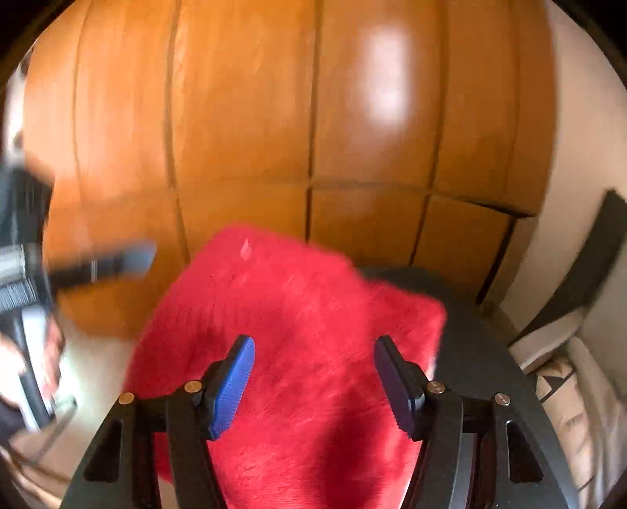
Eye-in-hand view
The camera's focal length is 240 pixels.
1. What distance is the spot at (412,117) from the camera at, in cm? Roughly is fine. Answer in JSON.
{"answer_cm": 55}
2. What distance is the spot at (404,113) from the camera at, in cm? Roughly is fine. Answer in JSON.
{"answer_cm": 55}
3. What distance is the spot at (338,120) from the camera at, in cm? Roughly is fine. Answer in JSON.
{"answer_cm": 55}
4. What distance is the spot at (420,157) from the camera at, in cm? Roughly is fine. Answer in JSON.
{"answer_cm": 62}
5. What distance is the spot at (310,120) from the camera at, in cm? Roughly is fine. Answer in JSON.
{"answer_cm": 54}
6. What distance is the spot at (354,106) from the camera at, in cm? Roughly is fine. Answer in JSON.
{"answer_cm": 53}
